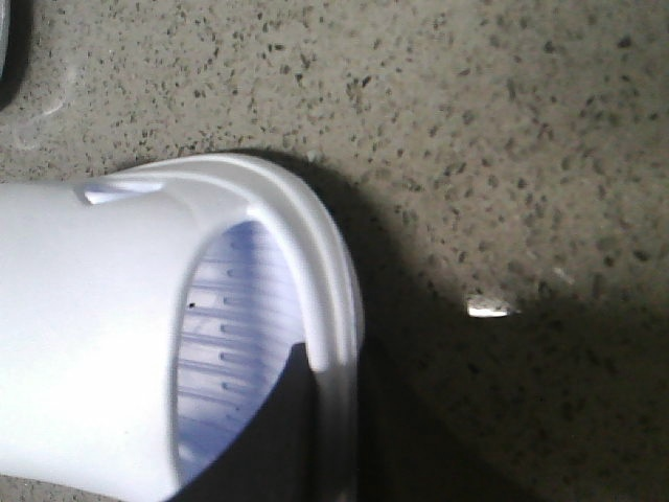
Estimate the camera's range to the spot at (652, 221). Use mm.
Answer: 99
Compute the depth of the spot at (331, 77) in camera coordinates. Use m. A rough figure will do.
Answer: 0.14
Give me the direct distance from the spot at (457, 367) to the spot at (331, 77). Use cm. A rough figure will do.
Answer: 8
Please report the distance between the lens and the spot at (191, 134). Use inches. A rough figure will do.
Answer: 7
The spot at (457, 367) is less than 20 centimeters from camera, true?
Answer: Yes
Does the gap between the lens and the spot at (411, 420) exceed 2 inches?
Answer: Yes
